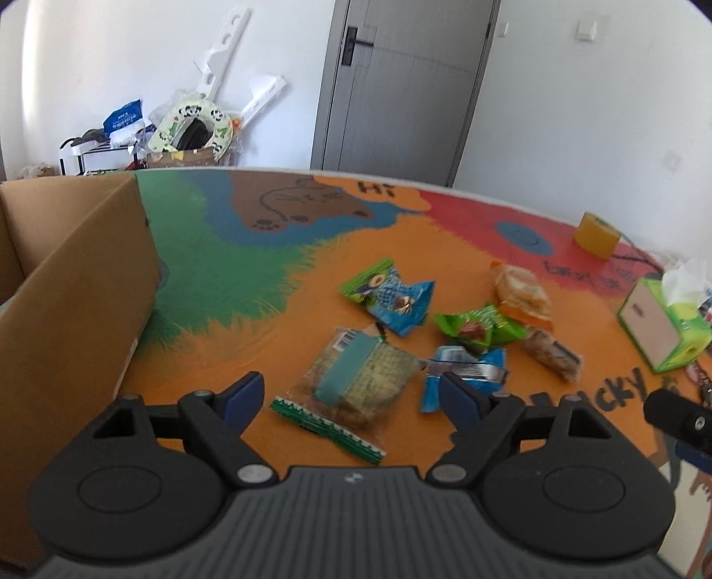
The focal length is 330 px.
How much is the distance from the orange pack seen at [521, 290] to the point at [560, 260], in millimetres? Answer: Approx. 213 millimetres.
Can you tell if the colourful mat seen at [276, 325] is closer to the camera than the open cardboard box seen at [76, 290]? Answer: No.
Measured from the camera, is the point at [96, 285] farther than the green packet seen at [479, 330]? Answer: No.
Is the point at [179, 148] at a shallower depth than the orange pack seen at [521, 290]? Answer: No.
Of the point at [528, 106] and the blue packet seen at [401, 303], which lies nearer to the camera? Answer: The blue packet seen at [401, 303].
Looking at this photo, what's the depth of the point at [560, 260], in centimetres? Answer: Approx. 38.4 centimetres.
